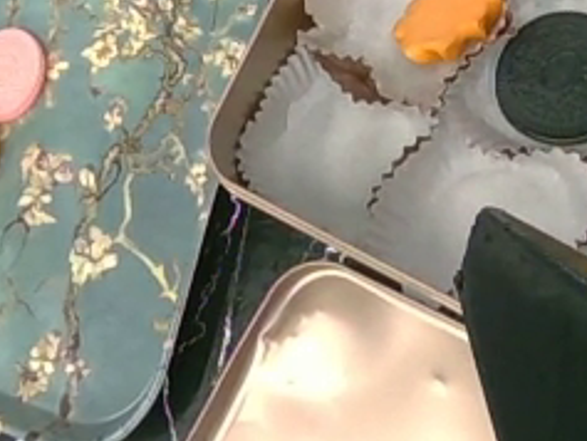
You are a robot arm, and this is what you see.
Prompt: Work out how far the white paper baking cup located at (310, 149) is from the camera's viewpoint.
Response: 35.7 centimeters

